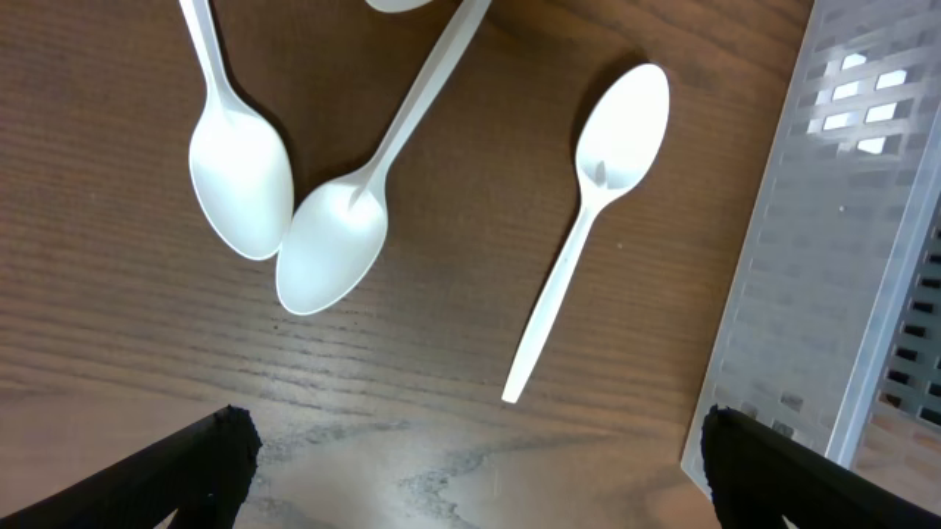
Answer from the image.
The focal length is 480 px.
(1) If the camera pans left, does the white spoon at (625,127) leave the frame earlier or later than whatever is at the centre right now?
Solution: earlier
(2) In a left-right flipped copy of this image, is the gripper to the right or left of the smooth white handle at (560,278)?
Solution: right
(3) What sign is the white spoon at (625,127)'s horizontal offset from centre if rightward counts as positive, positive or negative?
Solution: positive
